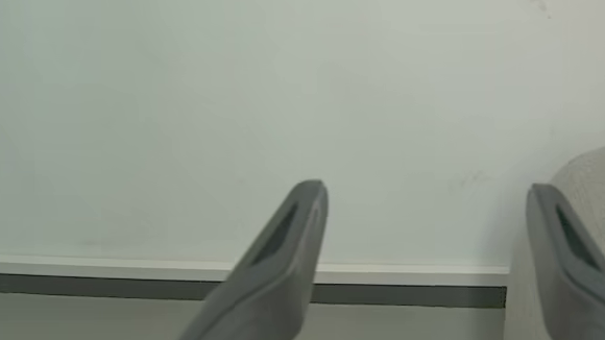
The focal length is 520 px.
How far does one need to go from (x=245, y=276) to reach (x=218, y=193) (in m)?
0.624

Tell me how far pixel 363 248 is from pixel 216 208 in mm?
201

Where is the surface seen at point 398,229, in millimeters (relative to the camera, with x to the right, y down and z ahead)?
(124, 80, 667)

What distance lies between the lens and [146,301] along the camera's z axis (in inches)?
32.55

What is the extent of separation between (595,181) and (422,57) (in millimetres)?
242

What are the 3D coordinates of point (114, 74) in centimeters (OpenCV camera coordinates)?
(-21.2, -11.0, 64.7)

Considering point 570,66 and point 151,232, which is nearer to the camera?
point 570,66

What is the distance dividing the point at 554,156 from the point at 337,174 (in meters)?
0.268

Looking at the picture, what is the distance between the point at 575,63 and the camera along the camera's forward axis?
494 millimetres

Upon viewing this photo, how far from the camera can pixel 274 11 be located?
557mm

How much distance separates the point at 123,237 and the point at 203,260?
0.113m

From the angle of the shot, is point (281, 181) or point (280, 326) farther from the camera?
point (281, 181)

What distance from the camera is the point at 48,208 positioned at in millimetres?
785

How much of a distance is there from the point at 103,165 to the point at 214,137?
0.526ft

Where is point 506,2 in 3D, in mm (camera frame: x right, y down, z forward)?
(203, -173, 484)

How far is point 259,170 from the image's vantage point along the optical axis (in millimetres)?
668

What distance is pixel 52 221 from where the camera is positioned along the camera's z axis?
799mm

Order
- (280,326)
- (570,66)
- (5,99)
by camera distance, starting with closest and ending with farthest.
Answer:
(280,326)
(570,66)
(5,99)

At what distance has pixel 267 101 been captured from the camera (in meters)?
0.615

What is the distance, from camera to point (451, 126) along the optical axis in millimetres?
571

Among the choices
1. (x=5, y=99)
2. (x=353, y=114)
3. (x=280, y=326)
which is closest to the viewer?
(x=280, y=326)

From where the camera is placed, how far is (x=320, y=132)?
2.031ft

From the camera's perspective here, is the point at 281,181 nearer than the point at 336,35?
No
